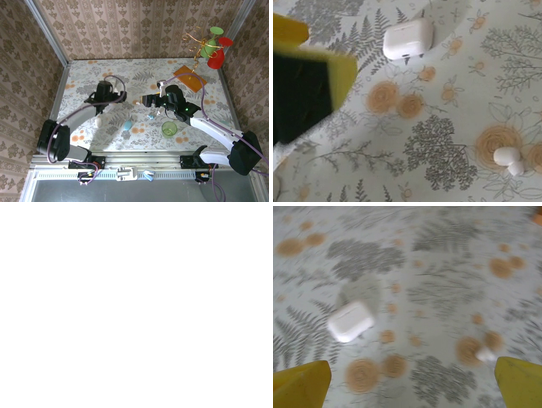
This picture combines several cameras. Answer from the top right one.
[request] The tiny white plastic earbuds @ [507, 159]: how wide, in millimeters?
[reply] I'd estimate 22 mm.
[request] Estimate how far from the lens the small white boxy charging case @ [408, 39] is. Measure in millimeters.
[reply] Depth: 404 mm.
[request] How far away does the tiny white plastic earbuds @ [507, 159] sit from the point where this was shot, in millimeters?
[reply] Somewhere near 296 mm.
[request] Quick question, how long is the small white boxy charging case @ [408, 39], in millimeters?
[reply] Around 59 mm long.
[request] Between the small white boxy charging case @ [408, 39] and the tiny white plastic earbuds @ [507, 159], what's the distance, in millimeters?
[reply] My estimate is 176 mm.
